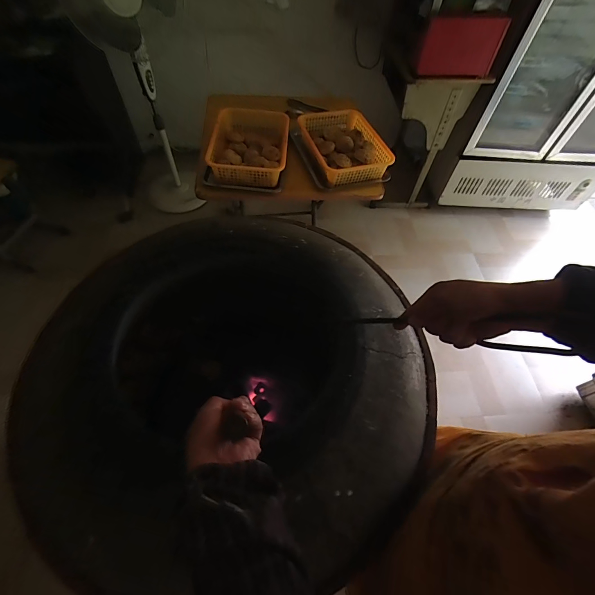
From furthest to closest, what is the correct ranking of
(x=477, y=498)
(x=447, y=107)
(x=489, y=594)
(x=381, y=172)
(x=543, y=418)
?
(x=447, y=107)
(x=543, y=418)
(x=381, y=172)
(x=477, y=498)
(x=489, y=594)

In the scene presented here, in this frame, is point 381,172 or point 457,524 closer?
point 457,524

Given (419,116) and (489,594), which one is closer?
(489,594)

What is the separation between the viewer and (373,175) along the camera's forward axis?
120.7 cm

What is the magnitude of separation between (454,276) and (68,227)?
2466 mm

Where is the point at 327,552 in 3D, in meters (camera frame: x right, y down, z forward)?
(0.041, 0.352, 0.446)

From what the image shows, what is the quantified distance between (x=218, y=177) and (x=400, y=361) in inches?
36.51

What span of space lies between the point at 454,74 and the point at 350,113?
661 mm

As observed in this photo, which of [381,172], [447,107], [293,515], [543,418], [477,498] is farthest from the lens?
[447,107]

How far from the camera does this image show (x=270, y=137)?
51.81 inches

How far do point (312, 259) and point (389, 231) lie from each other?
5.516ft

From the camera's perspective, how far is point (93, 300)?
1.991 feet

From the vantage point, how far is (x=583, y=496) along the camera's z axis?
0.18 m

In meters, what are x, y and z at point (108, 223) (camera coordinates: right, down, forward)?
(-1.235, -0.483, 2.116)

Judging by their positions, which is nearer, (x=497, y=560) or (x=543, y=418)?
(x=497, y=560)

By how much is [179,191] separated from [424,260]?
1.77 m

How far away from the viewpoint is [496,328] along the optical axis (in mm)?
379

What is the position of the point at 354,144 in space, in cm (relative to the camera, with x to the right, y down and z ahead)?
(22.7, -61.5, 129.9)

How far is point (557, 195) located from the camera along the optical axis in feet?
7.11

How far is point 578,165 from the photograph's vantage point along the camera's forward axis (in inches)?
78.16

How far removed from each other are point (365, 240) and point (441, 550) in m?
1.94

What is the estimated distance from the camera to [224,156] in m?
1.20

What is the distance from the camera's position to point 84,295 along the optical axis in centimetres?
59.8
